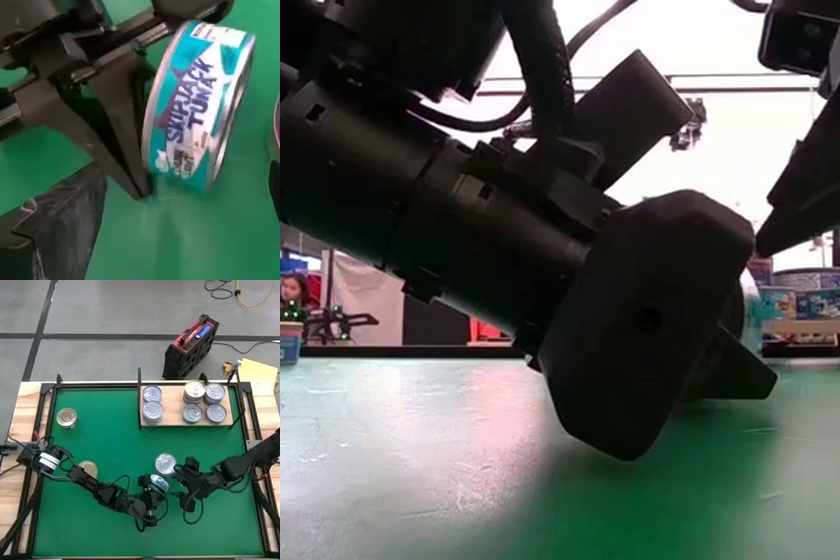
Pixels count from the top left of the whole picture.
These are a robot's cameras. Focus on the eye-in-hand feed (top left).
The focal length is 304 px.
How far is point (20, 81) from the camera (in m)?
0.154
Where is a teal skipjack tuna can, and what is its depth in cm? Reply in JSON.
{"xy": [195, 112], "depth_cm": 12.4}
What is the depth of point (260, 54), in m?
0.220
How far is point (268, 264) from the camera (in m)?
0.164
